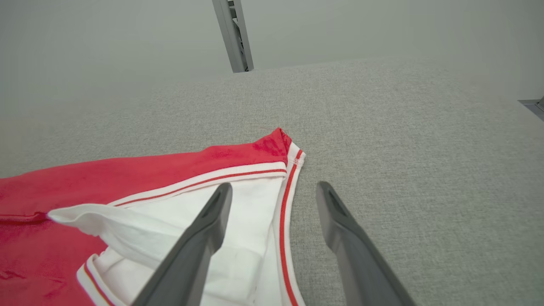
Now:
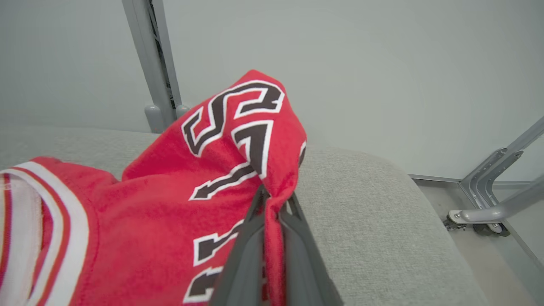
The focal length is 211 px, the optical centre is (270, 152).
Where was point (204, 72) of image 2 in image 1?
[277, 32]
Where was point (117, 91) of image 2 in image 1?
[214, 67]
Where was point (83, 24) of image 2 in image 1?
[189, 15]
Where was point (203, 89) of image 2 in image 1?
[278, 48]
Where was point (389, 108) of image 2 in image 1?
[458, 22]
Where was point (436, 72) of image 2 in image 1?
out of view
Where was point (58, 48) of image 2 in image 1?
[174, 40]
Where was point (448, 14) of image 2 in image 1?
out of view
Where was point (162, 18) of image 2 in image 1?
out of view
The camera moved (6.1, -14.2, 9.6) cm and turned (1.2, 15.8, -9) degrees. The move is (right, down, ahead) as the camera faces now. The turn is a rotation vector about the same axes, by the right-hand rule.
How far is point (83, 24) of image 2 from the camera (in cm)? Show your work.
In image 1: (189, 15)
Lens distortion: too large to triangulate
Depth by eye ≈ 37.8 cm
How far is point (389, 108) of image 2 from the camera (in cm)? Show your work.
In image 1: (458, 22)
Lens distortion: too large to triangulate
Depth by eye ≈ 54.4 cm
